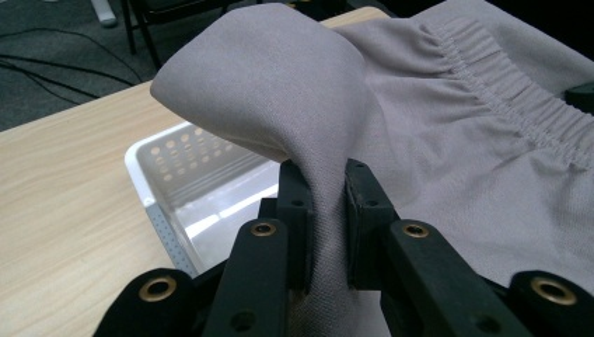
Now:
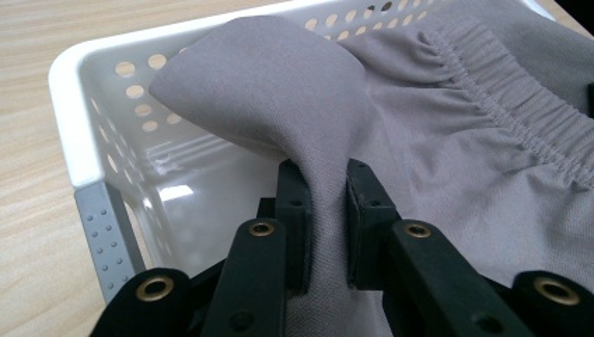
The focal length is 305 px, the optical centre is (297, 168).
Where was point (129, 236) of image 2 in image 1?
[170, 225]
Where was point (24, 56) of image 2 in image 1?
[88, 148]
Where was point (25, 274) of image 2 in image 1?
[110, 267]
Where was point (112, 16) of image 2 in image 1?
[135, 113]
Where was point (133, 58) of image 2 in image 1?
[159, 145]
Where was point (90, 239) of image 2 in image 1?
[155, 227]
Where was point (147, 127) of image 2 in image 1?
[167, 178]
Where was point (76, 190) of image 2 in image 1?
[145, 208]
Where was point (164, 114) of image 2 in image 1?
[176, 169]
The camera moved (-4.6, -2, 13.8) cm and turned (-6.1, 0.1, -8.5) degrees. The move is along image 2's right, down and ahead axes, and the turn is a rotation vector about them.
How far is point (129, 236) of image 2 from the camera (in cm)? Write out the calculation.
Match in image 1: (170, 225)
Lens distortion: small
With the camera's turn undone = (170, 225) rotated by (6.1, -0.1, 8.5) degrees = (166, 173)
Shift in y = 173 - 236 = -63 px
Pixels from centre = 173 - 168 = 5 px
Depth = (focal length * move down - pixels from centre * move ahead) / shift = (305 * (-2) - 5 * 13.8) / (-63) = (-610 - 69) / (-63) = -679 / (-63) = 10.8 cm
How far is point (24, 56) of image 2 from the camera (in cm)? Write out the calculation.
Match in image 1: (88, 148)
Lens distortion: small
With the camera's turn undone = (88, 148) rotated by (6.1, -0.1, 8.5) degrees = (91, 84)
Shift in x = 91 - 24 = 67 px
Pixels from centre = 91 - 297 = -206 px
Depth = (focal length * move right - pixels from centre * move ahead) / shift = (305 * (-4.6) - (-206) * 13.8) / 67 = (-1403 - (-2842.8)) / 67 = 1439.8 / 67 = 21.5 cm
